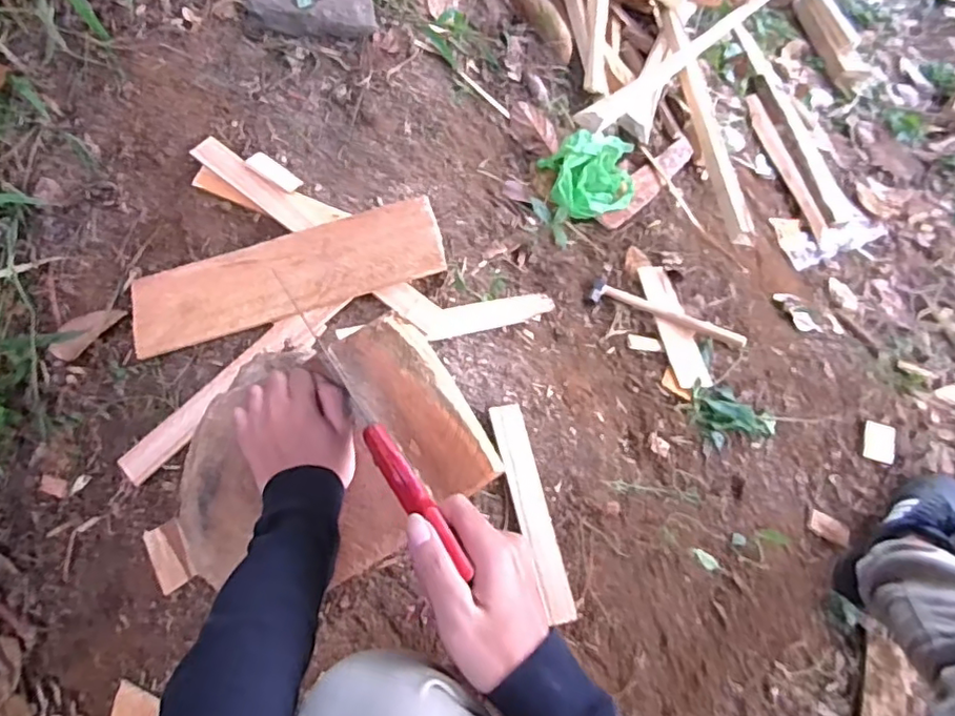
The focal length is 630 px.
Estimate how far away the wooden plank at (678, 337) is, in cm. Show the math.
Endpoints: (648, 265), (696, 388)
Real size ≈ 20.4 cm
Apparent size = √((696 − 648)² + (388 − 265)²) = 132 px
Depth = focal length × real size / apparent size = 630 × 20.4 / 132 = 97.4 cm
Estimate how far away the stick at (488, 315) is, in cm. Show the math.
Endpoints: (428, 326), (554, 307)
Real size ≈ 17.1 cm
Apparent size = √((554 − 428)² + (326 − 307)²) = 127 px
Depth = focal length × real size / apparent size = 630 × 17.1 / 127 = 84.8 cm
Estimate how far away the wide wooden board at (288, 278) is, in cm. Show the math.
Endpoints: (132, 323), (440, 232)
Real size ≈ 40.3 cm
Apparent size = √((440 − 132)² + (323 − 232)²) = 321 px
Depth = focal length × real size / apparent size = 630 × 40.3 / 321 = 79.1 cm
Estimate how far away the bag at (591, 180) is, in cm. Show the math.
Endpoints: (541, 168), (624, 168)
Real size ≈ 13.5 cm
Apparent size = 624 − 541 = 83 px
Depth = focal length × real size / apparent size = 630 × 13.5 / 83 = 102.5 cm
